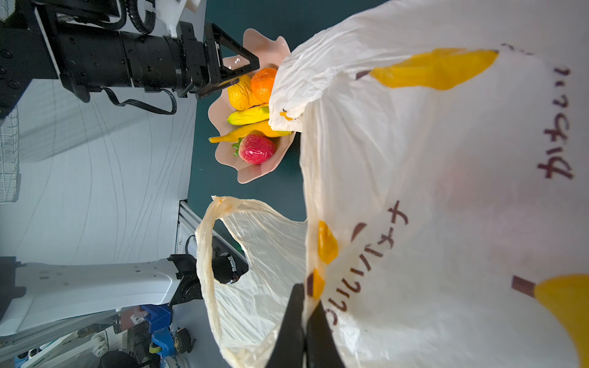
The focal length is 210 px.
the depth at pixel x=65, y=282? Answer: ~10.8 in
Pixel x=329, y=308 or pixel x=166, y=322: which one is farther away from the camera? Answer: Pixel x=166, y=322
camera distance: pixel x=171, y=298 less than pixel x=206, y=55? Return a boolean. Answer: False
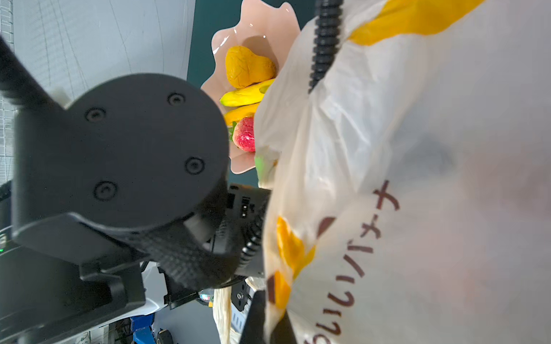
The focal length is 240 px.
the depth at pixel x=174, y=43? Answer: ~24.7 in
Pixel x=136, y=302 or pixel x=200, y=95: which one is farther away from the camera? Answer: Pixel x=136, y=302
camera distance: pixel x=203, y=149 less than pixel x=177, y=51? Return a boolean. Answer: True
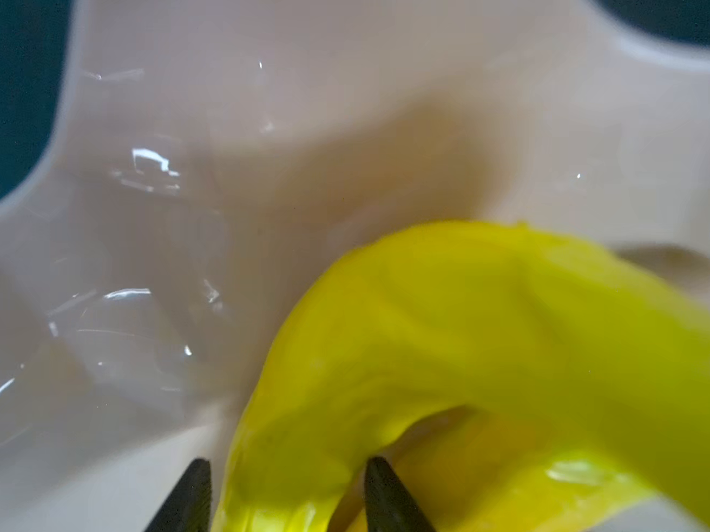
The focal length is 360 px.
the depth at pixel x=214, y=488? Answer: ~4.4 in
Pixel x=413, y=511 or pixel x=222, y=445: which one is farther away from the camera? Answer: Pixel x=222, y=445
camera distance: pixel x=695, y=139 less than pixel x=159, y=495? Return a boolean. Answer: True
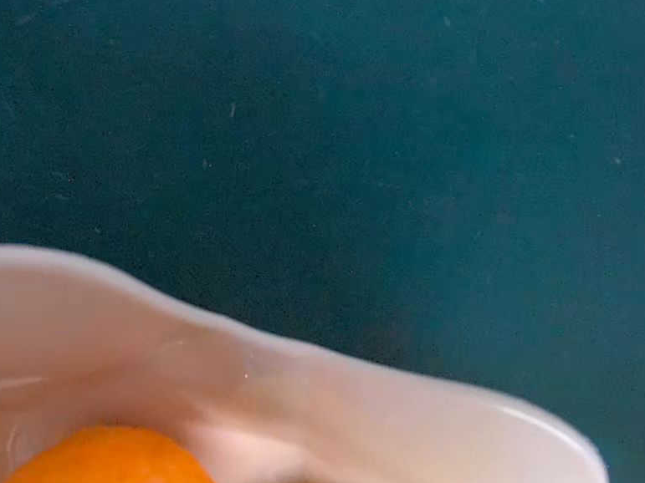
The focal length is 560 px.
the depth at pixel x=575, y=236? Answer: ~7.5 in
Pixel x=549, y=34 or pixel x=152, y=153: which one is farther away from the camera? Answer: Pixel x=549, y=34
camera distance: pixel x=458, y=136 less than pixel x=241, y=162? Return a boolean. Answer: False
